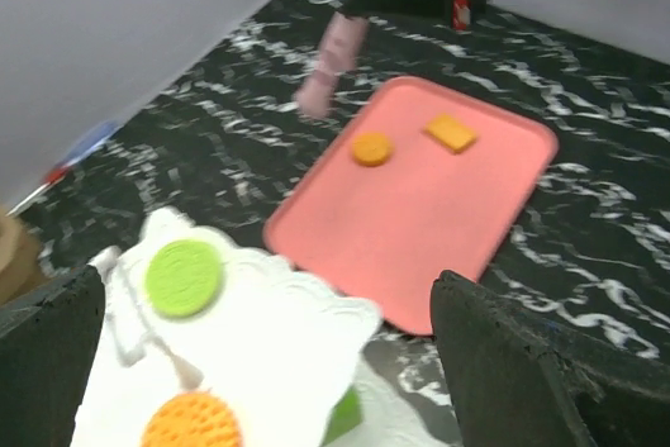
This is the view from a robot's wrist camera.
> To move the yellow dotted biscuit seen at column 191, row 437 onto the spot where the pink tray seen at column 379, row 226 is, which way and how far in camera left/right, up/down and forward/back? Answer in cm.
right 15.4, then up 8.8, then forward 35.3
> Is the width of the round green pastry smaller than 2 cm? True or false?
false
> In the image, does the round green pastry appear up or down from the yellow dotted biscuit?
up
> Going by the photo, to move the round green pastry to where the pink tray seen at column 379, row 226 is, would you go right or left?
right
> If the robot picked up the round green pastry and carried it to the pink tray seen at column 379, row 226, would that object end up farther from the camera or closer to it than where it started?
farther
